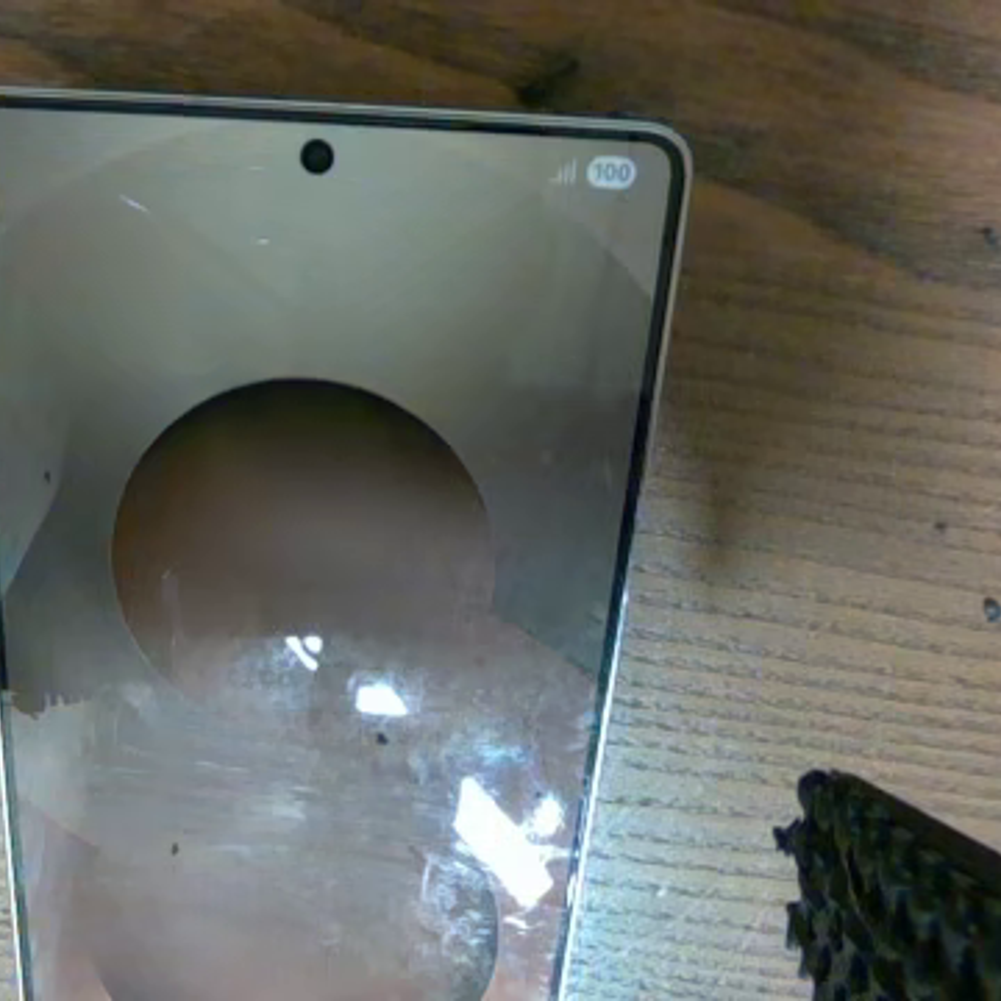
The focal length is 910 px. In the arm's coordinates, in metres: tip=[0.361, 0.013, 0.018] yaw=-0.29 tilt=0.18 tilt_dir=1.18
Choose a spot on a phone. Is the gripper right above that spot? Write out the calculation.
Phone: at (315, 304)
Where the gripper would land: (358, 728)
Offset right in the picture: about -0.005 m
Offset up in the picture: about 0.052 m
Picture right, in the arm's axes = (cos(yaw), sin(yaw)) = (cos(-0.29), sin(-0.29)) = (0.958, -0.286)
Picture up, in the arm's axes = (-sin(yaw), cos(yaw)) = (0.286, 0.958)
Move = offset right * picture right + offset up * picture up = -0.005 * (0.958, -0.286) + 0.052 * (0.286, 0.958) = (0.010, 0.051) m
Goal = tip + move = (0.361, 0.013) + (0.010, 0.051) = (0.371, 0.064) m
Length of the move = sqrt(0.010^2 + 0.051^2) = 0.052 m
Lined up (within 0.02 m)? 0.052 >= 0.02, so no
